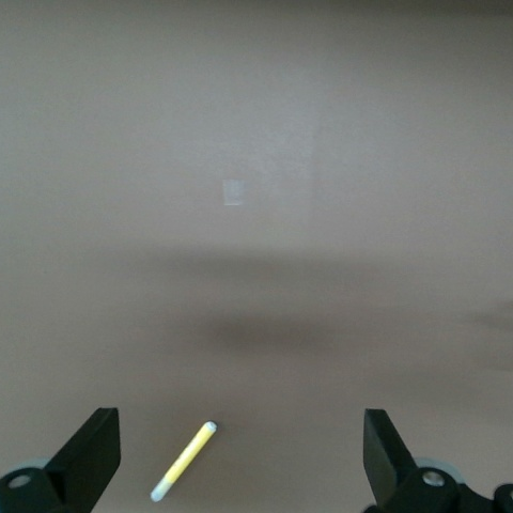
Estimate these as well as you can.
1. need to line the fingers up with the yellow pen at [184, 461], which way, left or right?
left
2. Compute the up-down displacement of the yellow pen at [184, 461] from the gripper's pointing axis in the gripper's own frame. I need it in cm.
22.9 down
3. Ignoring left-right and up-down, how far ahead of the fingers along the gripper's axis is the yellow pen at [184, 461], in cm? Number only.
35.1
